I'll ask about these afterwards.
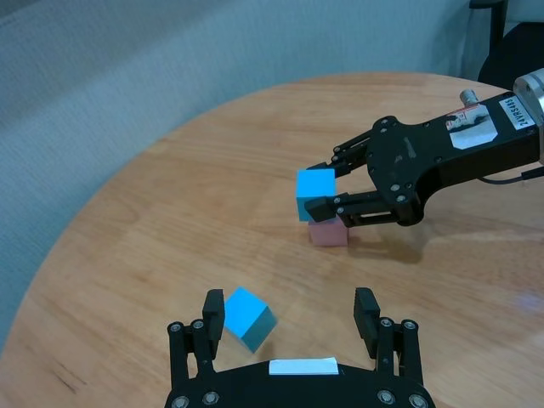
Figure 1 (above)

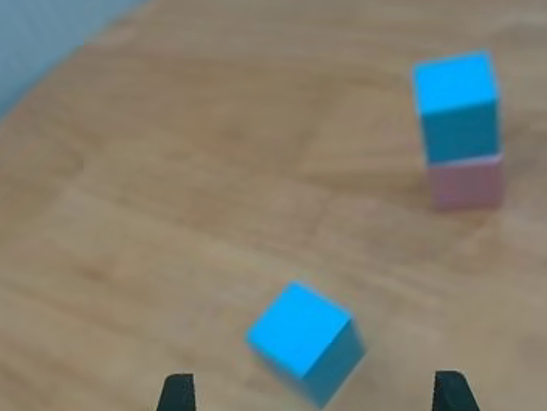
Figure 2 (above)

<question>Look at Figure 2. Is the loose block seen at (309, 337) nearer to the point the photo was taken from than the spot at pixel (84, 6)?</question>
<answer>yes</answer>
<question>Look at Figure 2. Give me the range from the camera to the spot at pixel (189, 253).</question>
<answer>It's roughly 12.1 inches from the lens.</answer>
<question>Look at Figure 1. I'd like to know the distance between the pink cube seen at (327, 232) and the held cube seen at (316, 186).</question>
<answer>Around 1.9 inches, point to point.</answer>
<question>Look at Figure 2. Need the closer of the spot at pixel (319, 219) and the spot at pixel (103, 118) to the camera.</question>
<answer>The spot at pixel (319, 219) is closer.</answer>
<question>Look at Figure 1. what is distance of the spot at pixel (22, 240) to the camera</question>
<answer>About 17.2 inches from the camera.</answer>
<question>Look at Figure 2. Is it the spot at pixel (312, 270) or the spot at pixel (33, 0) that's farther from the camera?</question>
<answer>The spot at pixel (33, 0) is farther.</answer>
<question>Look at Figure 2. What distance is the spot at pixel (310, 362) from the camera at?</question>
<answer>Maybe 8.4 inches.</answer>
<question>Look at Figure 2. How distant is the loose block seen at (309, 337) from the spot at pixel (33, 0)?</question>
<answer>They're about 13.9 inches apart.</answer>
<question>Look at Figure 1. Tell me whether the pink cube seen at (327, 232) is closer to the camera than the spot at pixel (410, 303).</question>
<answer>no</answer>
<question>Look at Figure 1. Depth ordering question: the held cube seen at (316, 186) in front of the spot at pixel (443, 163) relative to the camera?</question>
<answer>no</answer>
